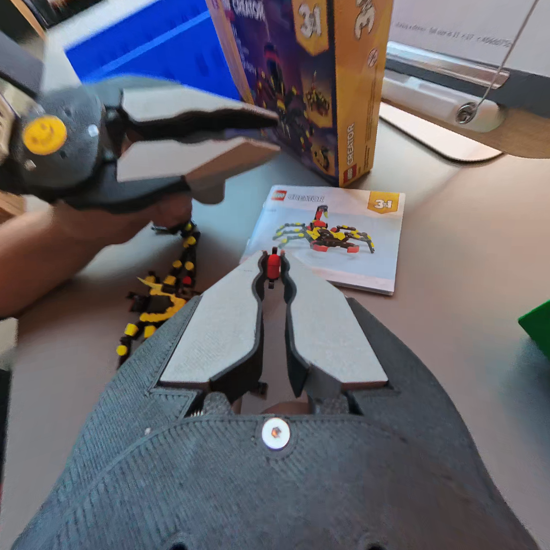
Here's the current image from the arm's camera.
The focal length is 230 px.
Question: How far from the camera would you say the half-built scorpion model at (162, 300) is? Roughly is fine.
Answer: about 20 cm

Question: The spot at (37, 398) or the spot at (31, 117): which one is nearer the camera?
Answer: the spot at (31, 117)

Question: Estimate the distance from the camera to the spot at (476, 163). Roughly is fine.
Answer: about 21 cm

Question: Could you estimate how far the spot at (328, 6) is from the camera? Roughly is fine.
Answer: about 13 cm

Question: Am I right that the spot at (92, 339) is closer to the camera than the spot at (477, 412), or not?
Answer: no

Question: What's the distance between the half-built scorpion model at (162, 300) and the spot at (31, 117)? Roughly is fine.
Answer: about 15 cm

